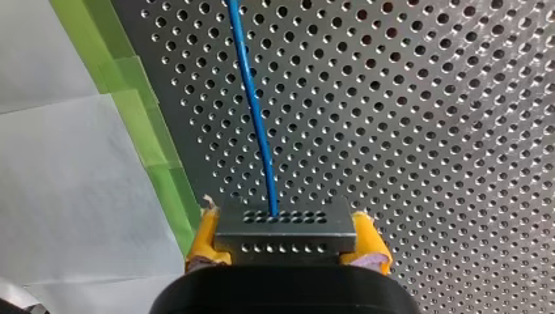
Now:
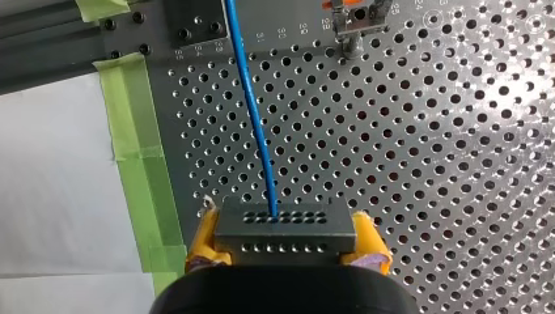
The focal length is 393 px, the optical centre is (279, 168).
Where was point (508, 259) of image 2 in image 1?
[509, 15]
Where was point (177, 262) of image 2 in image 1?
[135, 77]
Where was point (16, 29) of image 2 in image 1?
out of view
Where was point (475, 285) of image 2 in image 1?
[470, 52]
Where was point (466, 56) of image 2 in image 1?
out of view
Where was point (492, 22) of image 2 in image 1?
out of view
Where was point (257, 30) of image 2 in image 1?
out of view
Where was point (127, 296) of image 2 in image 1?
[93, 123]
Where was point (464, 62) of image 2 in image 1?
out of view
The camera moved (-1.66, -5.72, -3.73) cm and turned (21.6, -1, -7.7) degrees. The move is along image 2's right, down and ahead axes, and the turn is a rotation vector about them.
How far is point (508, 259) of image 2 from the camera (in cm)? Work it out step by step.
Same point in image 1: (509, 15)
Lens distortion: small
Without the rotation = (509, 15) rotated by (-21.6, 1, 7.7) degrees = (513, 200)
Disparity in y = 200 - 259 = -59 px
Pixels from centre = 200 - 168 = 32 px
Depth = (focal length * move down - pixels from centre * move ahead) / disparity = (393 * (-5.72) - 32 * (-3.73)) / (-59) = (-2247.96 - (-119.36)) / (-59) = -2128.6 / (-59) = 36.1 cm
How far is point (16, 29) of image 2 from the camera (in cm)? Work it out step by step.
Same point in image 1: out of view, so can't triangulate
Depth ~ 40.1 cm
